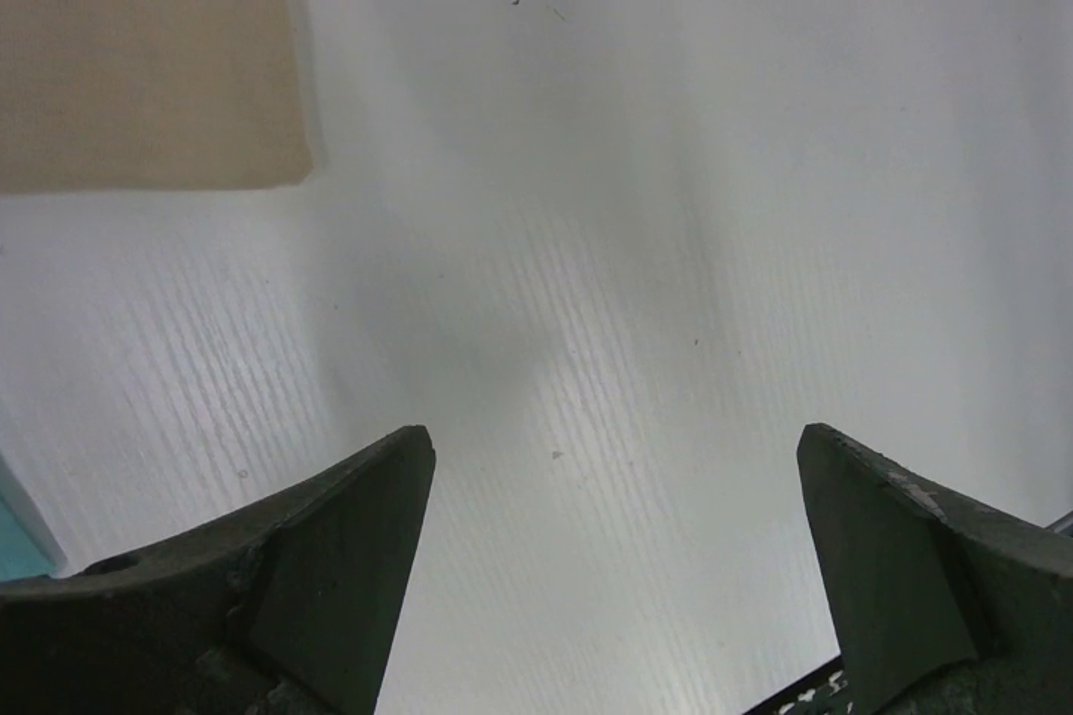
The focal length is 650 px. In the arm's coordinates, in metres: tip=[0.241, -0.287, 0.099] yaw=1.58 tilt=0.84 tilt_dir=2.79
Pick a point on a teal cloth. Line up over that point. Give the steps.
Teal cloth: at (14, 559)
Spot straight below the gripper: (526, 388)
Offset right in the image ~ -0.145 m
Offset up in the image ~ -0.037 m
Image right, in the arm's axes = (cos(yaw), sin(yaw)) = (cos(1.58), sin(1.58)) = (-0.009, 1.000)
Image up, in the arm's axes = (-sin(yaw), cos(yaw)) = (-1.000, -0.009)
Move = offset right * image right + offset up * image up = -0.145 * (-0.009, 1.000) + (-0.037) * (-1.000, -0.009) = (0.038, -0.145) m
New position = tip + move = (0.241, -0.287) + (0.038, -0.145) = (0.279, -0.432) m
Distance to move = sqrt(0.038**2 + (-0.145)**2) = 0.150 m
Lined up before moving (within 0.02 m)? 0.150 >= 0.02, so no
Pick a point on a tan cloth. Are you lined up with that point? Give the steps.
Tan cloth: at (140, 97)
Spot straight below the gripper: (526, 388)
Offset right in the image ~ -0.104 m
Offset up in the image ~ 0.086 m
Image right, in the arm's axes = (cos(yaw), sin(yaw)) = (cos(1.58), sin(1.58)) = (-0.009, 1.000)
Image up, in the arm's axes = (-sin(yaw), cos(yaw)) = (-1.000, -0.009)
Move = offset right * image right + offset up * image up = -0.104 * (-0.009, 1.000) + 0.086 * (-1.000, -0.009) = (-0.085, -0.105) m
New position = tip + move = (0.241, -0.287) + (-0.085, -0.105) = (0.156, -0.392) m
Distance to move = sqrt((-0.085)**2 + (-0.105)**2) = 0.135 m
Lined up (within 0.02 m)? 0.135 >= 0.02, so no
